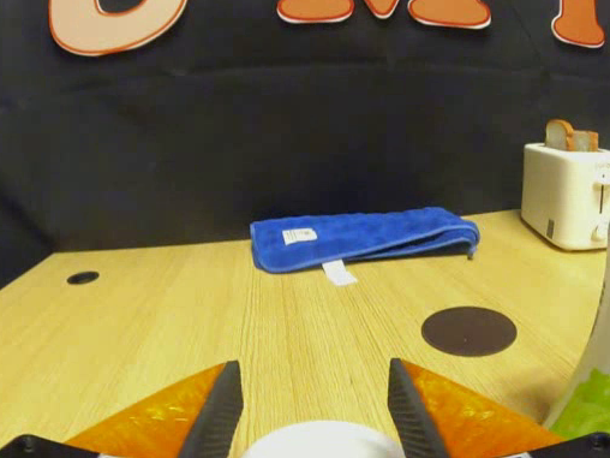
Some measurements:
1. Tell me the distance from the viewpoint to the folded blue towel located at (363, 237).
Maybe 606 mm.
2. Tell me the distance from the viewpoint to the surface at (192, 411).
Maybe 109 mm.
3. Tell me the distance from the viewpoint to the bench located at (142, 333).
Maybe 412 mm.
4. Tell me the distance from the viewpoint to the white toaster located at (573, 191).
Maybe 453 mm.
5. Tell me the distance from the viewpoint to the dark round coaster located at (468, 329).
Maybe 358 mm.
6. Tell me the distance from the viewpoint to the surface at (102, 317).
Maybe 444 mm.
